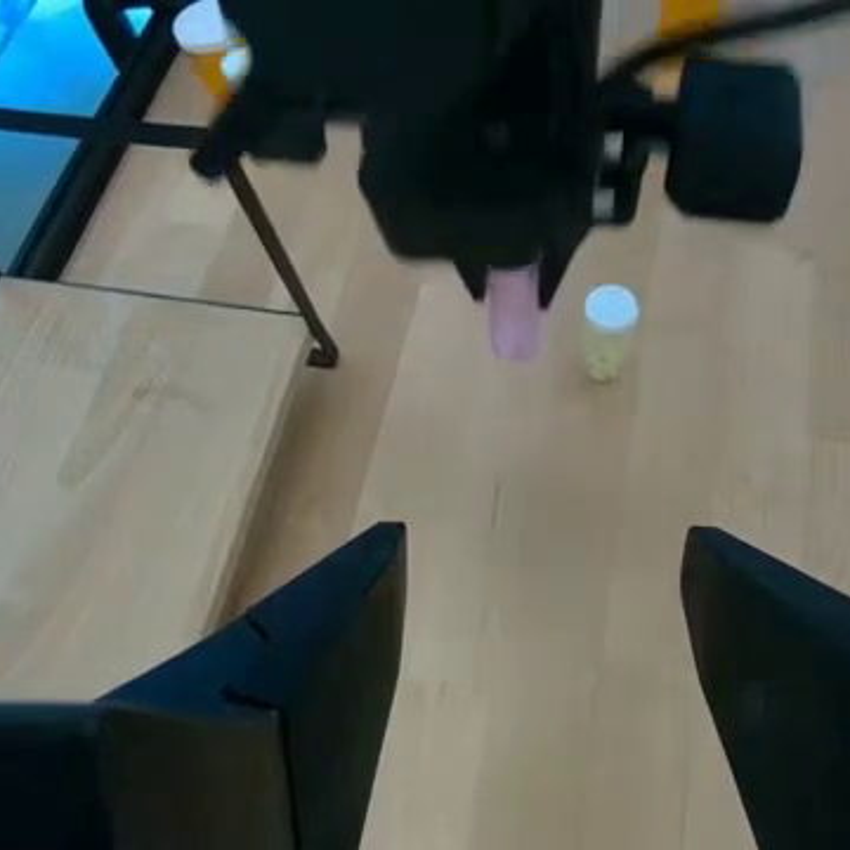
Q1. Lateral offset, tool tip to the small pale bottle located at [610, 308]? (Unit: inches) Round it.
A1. 2 inches to the right.

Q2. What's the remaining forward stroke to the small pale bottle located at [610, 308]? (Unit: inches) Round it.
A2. Approximately 11 inches.

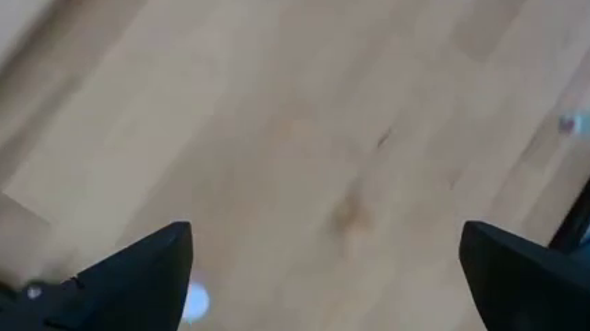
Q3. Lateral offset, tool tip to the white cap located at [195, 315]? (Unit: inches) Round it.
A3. 3 inches to the left.

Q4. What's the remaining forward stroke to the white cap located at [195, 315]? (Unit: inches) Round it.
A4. Approximately 7 inches.

